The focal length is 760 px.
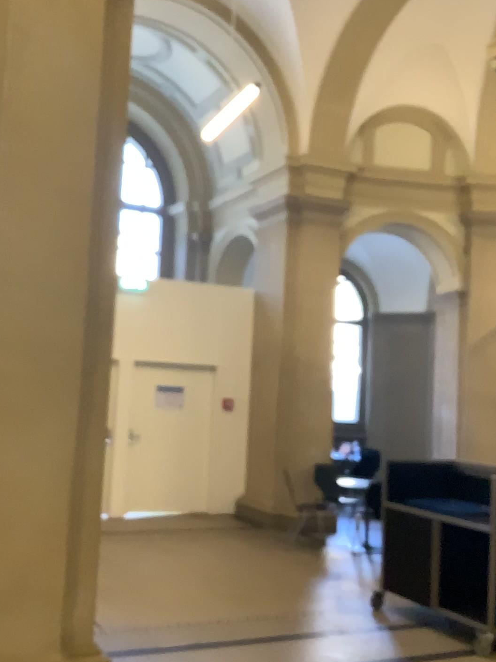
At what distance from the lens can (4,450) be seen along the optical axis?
3.74m

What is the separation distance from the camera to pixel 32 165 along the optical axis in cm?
386

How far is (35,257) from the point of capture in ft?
12.7

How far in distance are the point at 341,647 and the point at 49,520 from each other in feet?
7.18

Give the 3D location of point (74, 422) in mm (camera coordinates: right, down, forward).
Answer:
(-917, 482, 3986)

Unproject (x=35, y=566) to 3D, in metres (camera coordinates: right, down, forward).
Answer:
(-1.08, 1.19, 3.83)

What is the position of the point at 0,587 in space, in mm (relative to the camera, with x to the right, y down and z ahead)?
(-1209, 1253, 3691)

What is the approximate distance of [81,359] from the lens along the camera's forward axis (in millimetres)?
3985

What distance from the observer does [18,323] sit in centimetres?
380

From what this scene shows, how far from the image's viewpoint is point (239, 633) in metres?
5.01

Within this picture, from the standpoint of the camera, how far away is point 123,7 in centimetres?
438

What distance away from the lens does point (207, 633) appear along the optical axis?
4.95 metres

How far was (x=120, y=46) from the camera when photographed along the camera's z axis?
4318 millimetres
